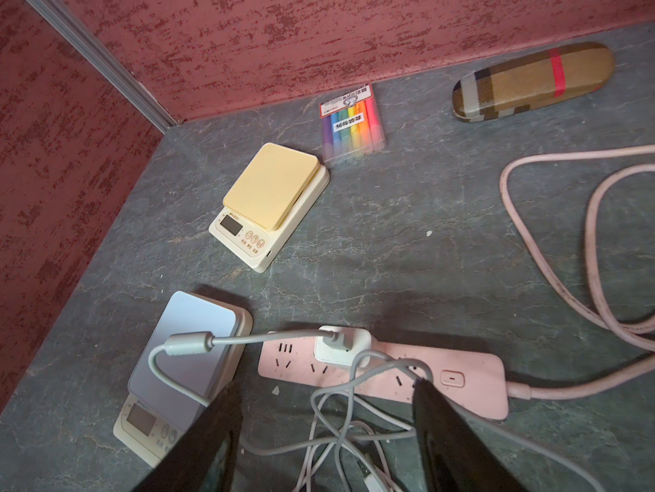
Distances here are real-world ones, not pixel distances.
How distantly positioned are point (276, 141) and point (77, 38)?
467 millimetres

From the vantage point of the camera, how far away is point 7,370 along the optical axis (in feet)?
1.650

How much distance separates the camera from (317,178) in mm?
400

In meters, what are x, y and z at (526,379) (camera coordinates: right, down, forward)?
(0.168, 0.105, 0.237)

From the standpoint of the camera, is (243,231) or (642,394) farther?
(243,231)

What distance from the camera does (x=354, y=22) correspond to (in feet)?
1.419

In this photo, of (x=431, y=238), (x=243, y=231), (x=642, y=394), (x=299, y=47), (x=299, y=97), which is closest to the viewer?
(x=642, y=394)

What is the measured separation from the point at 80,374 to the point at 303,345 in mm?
405

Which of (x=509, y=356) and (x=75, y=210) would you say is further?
(x=75, y=210)

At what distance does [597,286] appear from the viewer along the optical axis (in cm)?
23.1

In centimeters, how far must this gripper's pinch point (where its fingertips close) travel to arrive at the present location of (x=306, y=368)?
19.6

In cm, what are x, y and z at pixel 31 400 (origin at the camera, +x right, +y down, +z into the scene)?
(-48.6, 23.6, 44.9)

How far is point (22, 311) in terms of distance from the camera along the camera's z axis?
514mm

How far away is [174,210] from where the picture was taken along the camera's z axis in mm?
536

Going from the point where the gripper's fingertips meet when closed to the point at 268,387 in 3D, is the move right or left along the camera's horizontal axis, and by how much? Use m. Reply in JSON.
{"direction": "left", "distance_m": 0.067}

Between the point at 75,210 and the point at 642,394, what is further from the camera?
the point at 75,210

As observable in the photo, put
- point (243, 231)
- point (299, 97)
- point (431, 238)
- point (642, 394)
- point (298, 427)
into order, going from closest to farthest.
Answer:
point (642, 394), point (298, 427), point (431, 238), point (243, 231), point (299, 97)

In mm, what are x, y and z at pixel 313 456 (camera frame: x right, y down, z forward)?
(-13, 188, 268)

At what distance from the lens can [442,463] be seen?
0.078m

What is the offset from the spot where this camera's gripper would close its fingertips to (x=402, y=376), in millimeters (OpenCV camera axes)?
(67, 57, 150)

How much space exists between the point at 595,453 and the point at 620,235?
0.570ft

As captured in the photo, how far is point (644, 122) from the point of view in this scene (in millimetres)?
289

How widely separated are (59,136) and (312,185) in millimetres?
556

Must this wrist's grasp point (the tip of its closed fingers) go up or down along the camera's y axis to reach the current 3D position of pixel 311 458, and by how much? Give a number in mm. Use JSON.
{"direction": "down", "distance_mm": 138}

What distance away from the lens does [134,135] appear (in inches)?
26.62

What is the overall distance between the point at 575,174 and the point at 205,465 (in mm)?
387

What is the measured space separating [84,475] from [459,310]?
49.7cm
